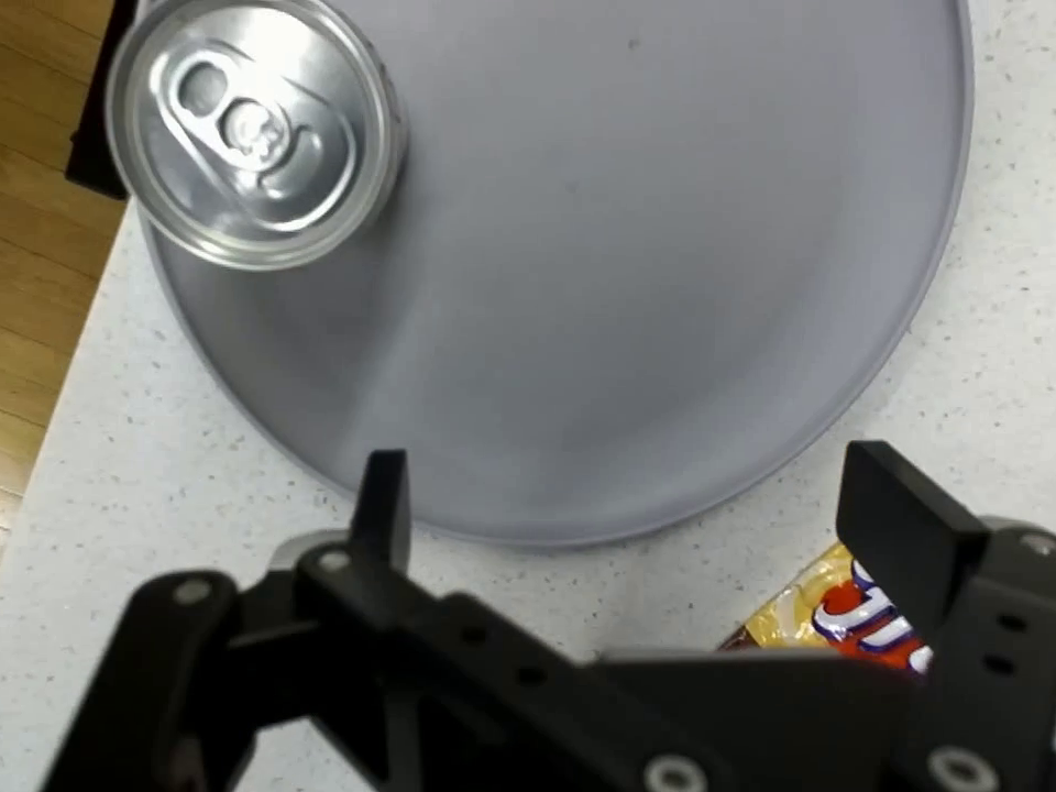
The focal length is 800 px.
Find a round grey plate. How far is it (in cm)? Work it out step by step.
Pixel: (578, 362)
Edge pixels: (158, 273), (933, 273)
Span in the image = 933 − 158 = 775 px
True span ≈ 25.7 cm
Distance from the camera = focal length × true span ÷ span in the image = 800 × 25.7 ÷ 775 = 26.5 cm
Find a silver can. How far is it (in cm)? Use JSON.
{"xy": [257, 139], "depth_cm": 15.6}
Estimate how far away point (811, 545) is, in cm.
32.3
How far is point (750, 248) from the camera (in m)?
0.280
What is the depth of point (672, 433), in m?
0.297
